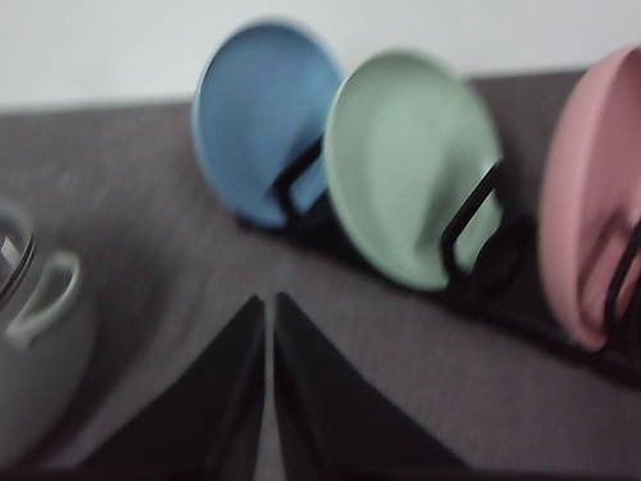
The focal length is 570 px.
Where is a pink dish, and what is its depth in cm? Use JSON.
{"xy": [603, 170], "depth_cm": 41.8}
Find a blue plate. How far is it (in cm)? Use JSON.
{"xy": [269, 84], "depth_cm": 56.5}
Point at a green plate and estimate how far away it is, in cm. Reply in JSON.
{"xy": [410, 133], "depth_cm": 50.0}
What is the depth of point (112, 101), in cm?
92.1
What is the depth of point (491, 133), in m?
0.508
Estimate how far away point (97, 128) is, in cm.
85.8
